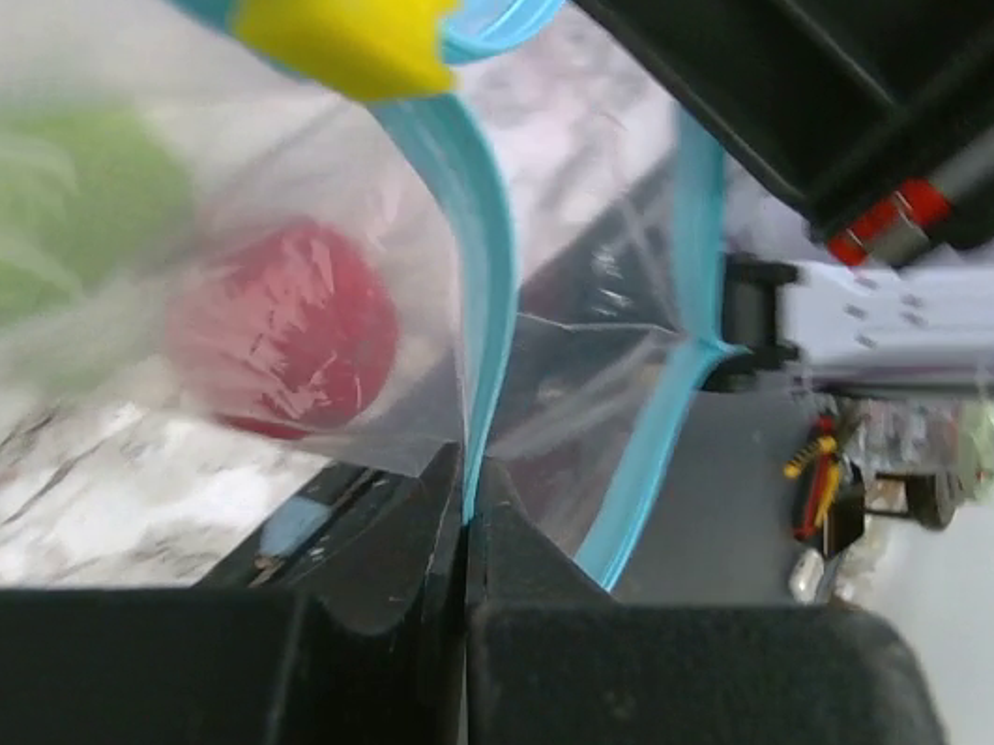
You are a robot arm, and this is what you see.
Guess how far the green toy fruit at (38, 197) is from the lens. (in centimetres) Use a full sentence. The green toy fruit at (38, 197) is at a depth of 28.7 cm.
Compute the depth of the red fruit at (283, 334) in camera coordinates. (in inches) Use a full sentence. The red fruit at (283, 334) sits 14.3 in from the camera.
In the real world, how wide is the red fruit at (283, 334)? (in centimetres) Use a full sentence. The width across the red fruit at (283, 334) works out to 11.8 cm.
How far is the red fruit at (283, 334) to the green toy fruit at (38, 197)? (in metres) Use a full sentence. The red fruit at (283, 334) and the green toy fruit at (38, 197) are 0.118 m apart.
